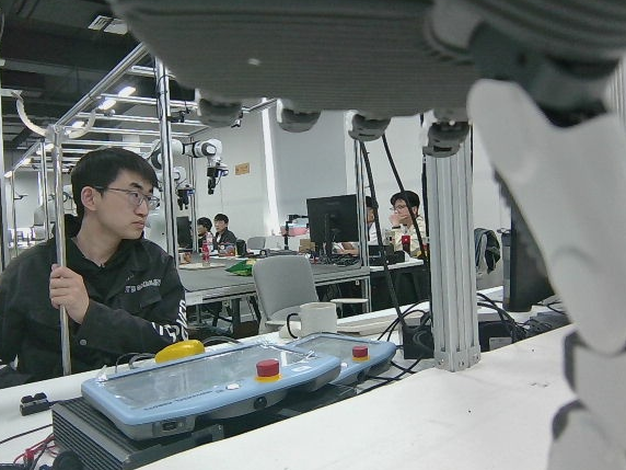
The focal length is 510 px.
From this vantage point, how far off is the seated person @ column 89, row 287 in centimetres? A rough figure will do. Answer in JSON.
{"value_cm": 120}
From this vantage point, how far off is pixel column 78, row 451 in centimetres? A rough figure will do. Answer in JSON.
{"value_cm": 62}
From this vantage point, how far off is pixel column 370, row 371 in centimetres? A rough figure will do. Answer in JSON.
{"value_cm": 93}
From this vantage point, how far off is pixel column 531, row 77 in centimetres? A rough figure will do. Answer in JSON.
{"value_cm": 7}
From this vantage point, how far off is pixel column 117, row 229 in centimetres? A rough figure will do. Answer in JSON.
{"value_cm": 121}
